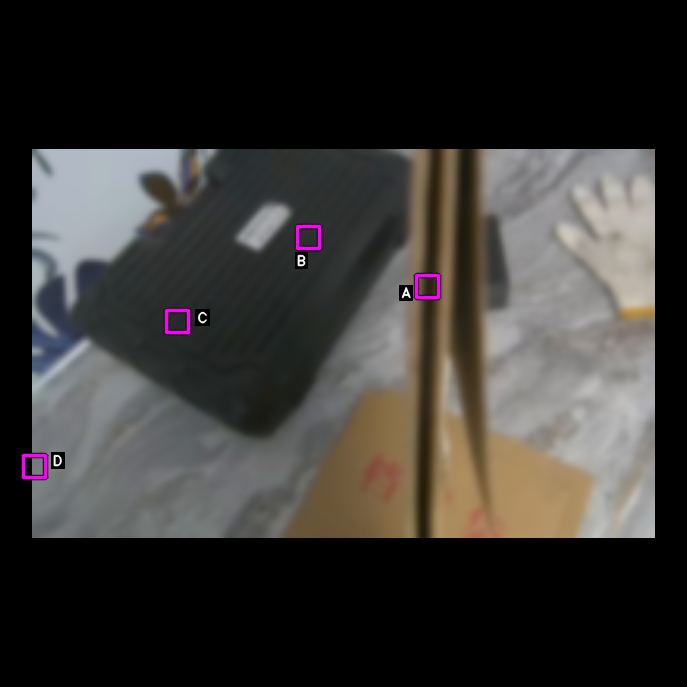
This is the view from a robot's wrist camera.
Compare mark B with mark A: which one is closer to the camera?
mark A

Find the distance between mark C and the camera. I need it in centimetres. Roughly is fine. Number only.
50

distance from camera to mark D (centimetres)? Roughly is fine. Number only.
55

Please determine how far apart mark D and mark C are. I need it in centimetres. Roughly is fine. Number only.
23

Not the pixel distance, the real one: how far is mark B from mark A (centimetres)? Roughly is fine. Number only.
47

